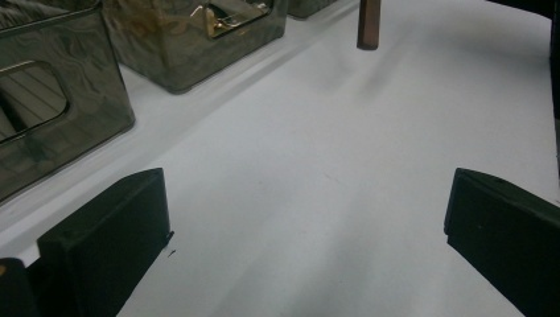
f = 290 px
<question>How far into the scene is the spot at (x=119, y=189), counting from the camera?</question>
<answer>approx. 70 millimeters</answer>
<question>How far does the spot at (x=358, y=54) sit from the spot at (x=416, y=292)?</question>
<answer>approx. 229 millimeters</answer>
<question>How far does the camera sit from the spot at (x=365, y=97)?</question>
<answer>approx. 242 millimeters</answer>
<question>What's the range from the camera to the spot at (x=358, y=54)?</question>
<answer>approx. 291 millimeters</answer>
<question>Which is the far one, the spot at (x=425, y=217) or the spot at (x=148, y=52)?</question>
<answer>the spot at (x=148, y=52)</answer>
<question>Who's closer to the camera, the spot at (x=416, y=292) or the spot at (x=225, y=91)?</question>
<answer>the spot at (x=416, y=292)</answer>
<question>dist the spot at (x=365, y=97) to the spot at (x=148, y=52)?</question>
<answer>approx. 172 millimeters</answer>
